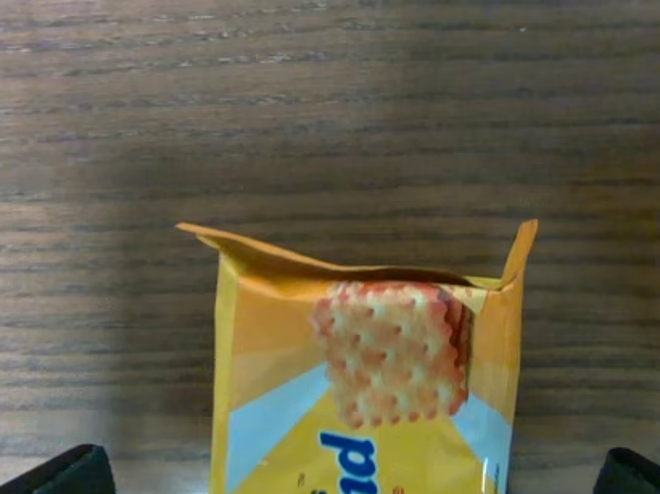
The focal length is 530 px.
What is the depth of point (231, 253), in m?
0.092
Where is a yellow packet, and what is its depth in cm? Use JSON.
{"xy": [366, 359], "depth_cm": 8.4}
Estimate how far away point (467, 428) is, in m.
0.083
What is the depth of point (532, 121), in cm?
10.7
